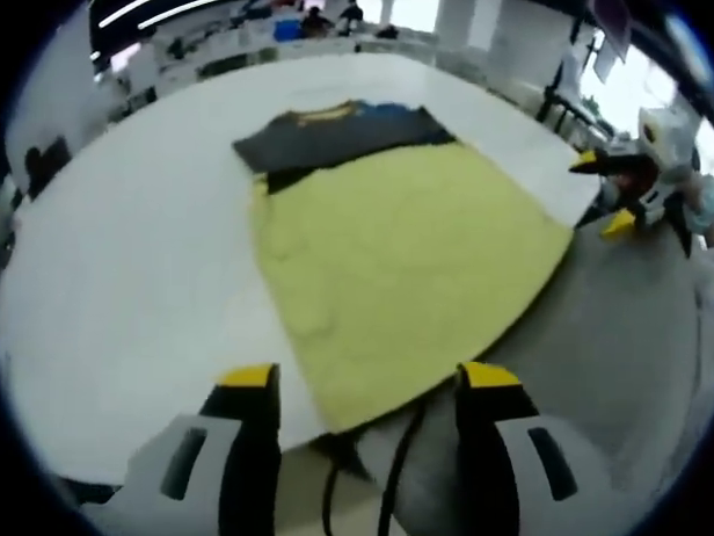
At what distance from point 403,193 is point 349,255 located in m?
0.10

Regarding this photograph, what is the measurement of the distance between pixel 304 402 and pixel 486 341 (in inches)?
5.70

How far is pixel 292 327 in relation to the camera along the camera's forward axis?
0.17 m

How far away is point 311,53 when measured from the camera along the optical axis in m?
1.62

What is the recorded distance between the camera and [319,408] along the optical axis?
14.3cm

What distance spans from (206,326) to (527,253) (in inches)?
12.72

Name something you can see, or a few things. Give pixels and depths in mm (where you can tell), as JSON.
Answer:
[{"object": "black cable", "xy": [391, 491]}, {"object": "white table", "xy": [123, 281]}, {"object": "yellow template", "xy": [401, 269], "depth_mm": 206}]

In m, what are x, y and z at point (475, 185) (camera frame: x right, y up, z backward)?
(0.156, 0.109, -0.284)

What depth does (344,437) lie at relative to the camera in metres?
0.14

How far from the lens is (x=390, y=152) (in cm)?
30.8

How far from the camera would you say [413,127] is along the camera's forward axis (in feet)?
1.14

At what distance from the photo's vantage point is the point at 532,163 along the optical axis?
36.2 centimetres

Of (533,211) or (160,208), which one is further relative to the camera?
(533,211)

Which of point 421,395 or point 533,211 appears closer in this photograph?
point 421,395

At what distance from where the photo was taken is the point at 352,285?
0.641 ft

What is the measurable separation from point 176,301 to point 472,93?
92.0 centimetres

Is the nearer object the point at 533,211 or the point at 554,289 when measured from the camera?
the point at 554,289

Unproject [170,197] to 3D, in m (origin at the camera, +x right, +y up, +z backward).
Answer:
(-0.247, 0.090, -0.247)
